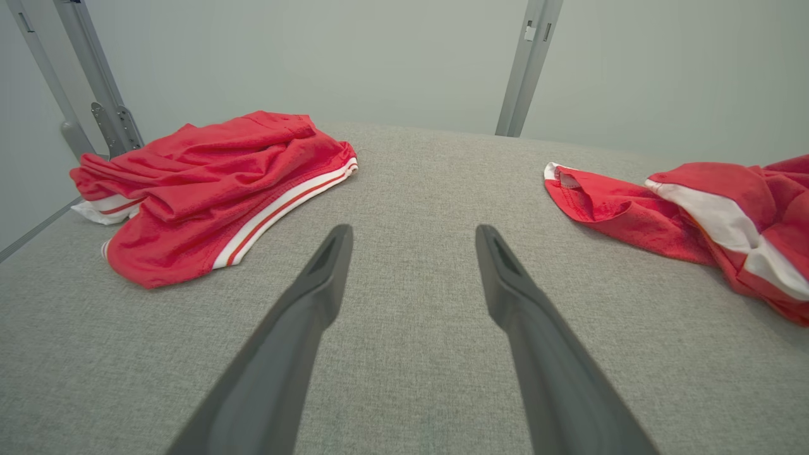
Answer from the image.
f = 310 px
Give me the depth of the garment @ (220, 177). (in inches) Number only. 9.0
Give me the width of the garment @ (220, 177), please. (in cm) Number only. 18.7
